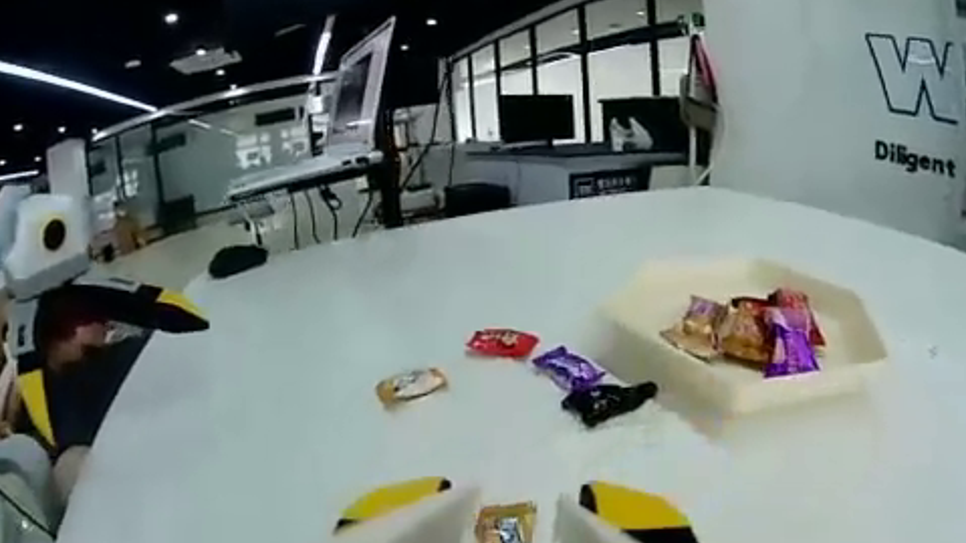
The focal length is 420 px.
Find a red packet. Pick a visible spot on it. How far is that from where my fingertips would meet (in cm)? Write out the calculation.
Where the fingertips would meet: pixel (545, 462), depth ≈ 12.8 cm
Red packet: pixel (499, 342), depth ≈ 28.8 cm
Ahead = object depth - fingertip depth = 28.8 - 12.8 = 16.0 cm
Right of the fingertips ≈ -1.9 cm
Down from the fingertips ≈ -2.0 cm
Distance = √(ahead² + right² + down²) = √(16.0² + (-1.9)² + (-2.0)²) = 16.2 cm
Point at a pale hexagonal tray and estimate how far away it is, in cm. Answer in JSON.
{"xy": [696, 388], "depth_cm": 21.2}
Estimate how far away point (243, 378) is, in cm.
26.6
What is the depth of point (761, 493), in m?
0.153
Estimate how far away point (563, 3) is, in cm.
375.3
